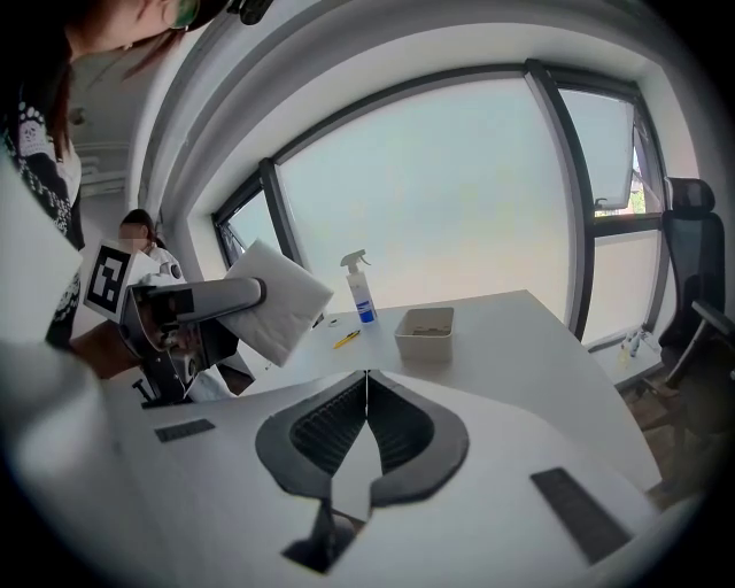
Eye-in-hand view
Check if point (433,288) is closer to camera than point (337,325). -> no
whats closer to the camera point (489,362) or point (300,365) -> point (489,362)
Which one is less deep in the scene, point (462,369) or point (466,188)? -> point (462,369)
